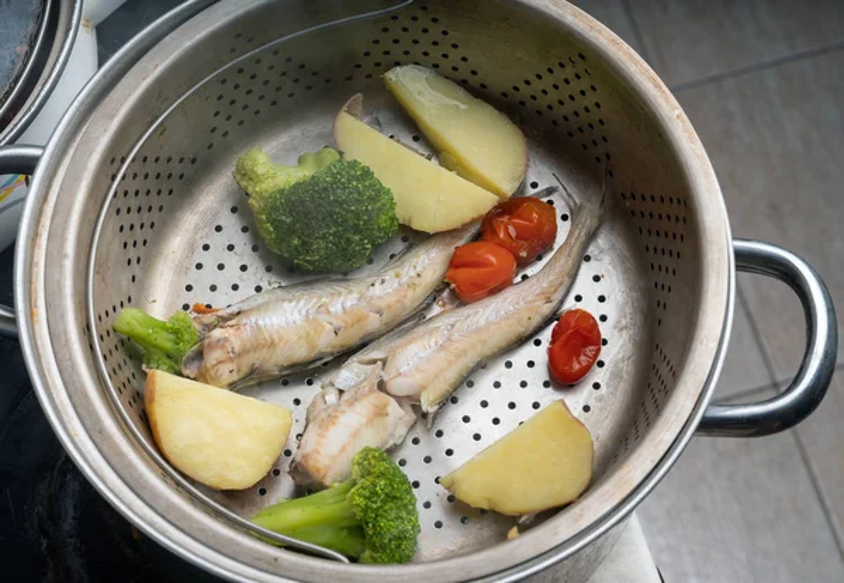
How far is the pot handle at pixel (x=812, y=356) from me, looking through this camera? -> about 52.3cm
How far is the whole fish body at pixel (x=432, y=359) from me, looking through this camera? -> about 58.3cm
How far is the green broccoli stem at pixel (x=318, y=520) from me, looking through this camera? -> about 54.7cm
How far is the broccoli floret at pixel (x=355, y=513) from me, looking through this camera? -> about 54.2cm
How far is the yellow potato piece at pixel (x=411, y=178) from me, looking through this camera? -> about 60.8cm
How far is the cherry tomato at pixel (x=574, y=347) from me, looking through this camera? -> about 59.6cm
